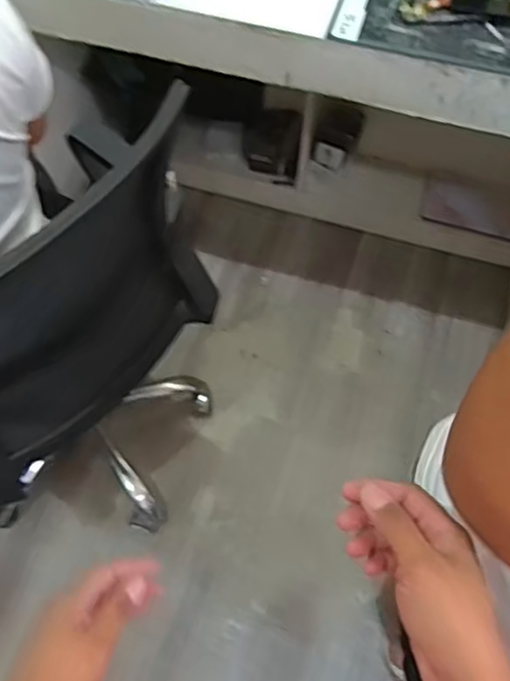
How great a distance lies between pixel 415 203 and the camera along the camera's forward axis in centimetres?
179.4

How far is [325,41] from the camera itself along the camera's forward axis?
1.105m

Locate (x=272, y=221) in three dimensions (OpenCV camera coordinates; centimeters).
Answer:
(5.0, -34.6, 185.0)

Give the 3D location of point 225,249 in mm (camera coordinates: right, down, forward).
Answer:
(-87, -268, 1868)

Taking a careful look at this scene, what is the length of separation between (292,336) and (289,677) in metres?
0.790

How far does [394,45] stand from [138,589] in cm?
96.4

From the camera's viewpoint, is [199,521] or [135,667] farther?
[199,521]

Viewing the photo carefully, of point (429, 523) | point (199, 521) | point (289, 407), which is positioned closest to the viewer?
point (429, 523)

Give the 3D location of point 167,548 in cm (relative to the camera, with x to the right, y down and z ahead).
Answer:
(-19.2, 45.4, 141.1)

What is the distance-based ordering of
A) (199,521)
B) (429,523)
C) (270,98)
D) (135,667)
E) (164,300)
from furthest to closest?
(270,98)
(199,521)
(135,667)
(164,300)
(429,523)

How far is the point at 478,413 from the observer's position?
38.9 centimetres

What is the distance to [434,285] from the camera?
5.779 feet

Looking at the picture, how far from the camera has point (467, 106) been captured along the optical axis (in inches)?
44.50

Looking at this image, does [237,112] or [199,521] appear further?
[237,112]

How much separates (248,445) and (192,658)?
1.574ft

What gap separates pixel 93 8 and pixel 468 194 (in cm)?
107.6

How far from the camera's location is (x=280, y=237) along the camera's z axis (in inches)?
72.43

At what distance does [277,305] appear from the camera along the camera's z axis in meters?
1.734

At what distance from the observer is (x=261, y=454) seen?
1567mm

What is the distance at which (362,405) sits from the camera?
164.4 cm

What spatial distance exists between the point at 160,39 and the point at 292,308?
777 mm

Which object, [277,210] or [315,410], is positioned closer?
[315,410]

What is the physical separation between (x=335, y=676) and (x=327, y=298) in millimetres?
893
